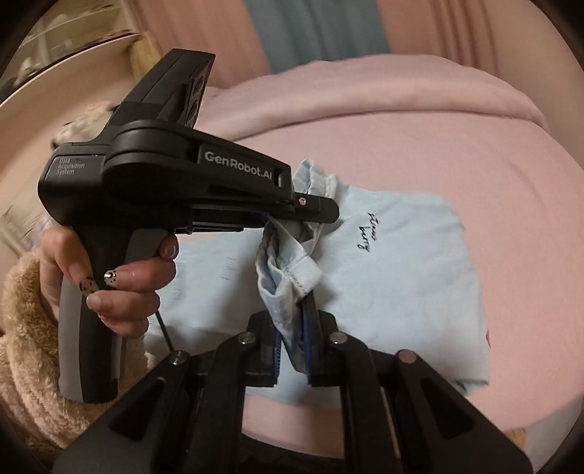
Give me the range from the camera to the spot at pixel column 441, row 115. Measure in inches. 15.6 in
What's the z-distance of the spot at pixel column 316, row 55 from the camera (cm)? 98.3 cm
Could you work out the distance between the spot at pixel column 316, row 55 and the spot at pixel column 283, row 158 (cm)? 104.0 cm
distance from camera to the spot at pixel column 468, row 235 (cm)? 19.3 cm
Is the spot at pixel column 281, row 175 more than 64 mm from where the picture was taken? yep
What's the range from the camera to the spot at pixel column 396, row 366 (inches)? 2.5 in
